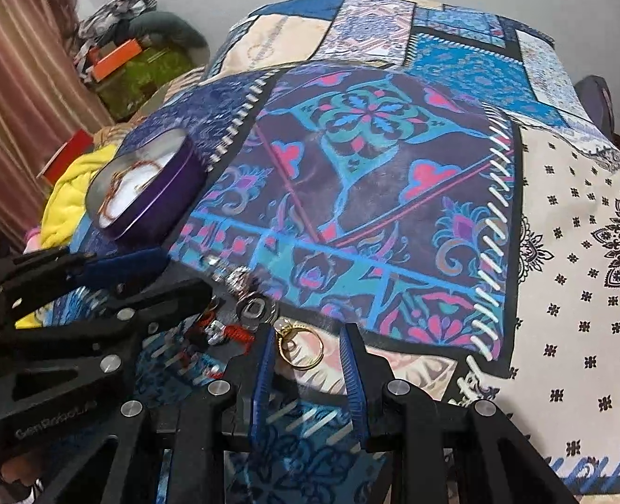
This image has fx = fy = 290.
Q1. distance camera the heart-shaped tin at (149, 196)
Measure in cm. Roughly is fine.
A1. Close to 16 centimetres.

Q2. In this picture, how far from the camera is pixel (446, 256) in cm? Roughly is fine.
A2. About 14 centimetres from the camera.

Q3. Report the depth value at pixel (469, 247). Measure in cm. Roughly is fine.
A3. Roughly 14 centimetres.

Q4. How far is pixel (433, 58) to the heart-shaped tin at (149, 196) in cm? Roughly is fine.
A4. 49 centimetres

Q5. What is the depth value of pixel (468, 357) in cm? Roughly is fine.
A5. 10 centimetres.

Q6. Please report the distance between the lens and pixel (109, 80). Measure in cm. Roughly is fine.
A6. Approximately 109 centimetres.

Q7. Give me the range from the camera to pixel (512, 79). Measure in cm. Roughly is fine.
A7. Roughly 33 centimetres.

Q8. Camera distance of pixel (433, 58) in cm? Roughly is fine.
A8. Estimated at 39 centimetres.

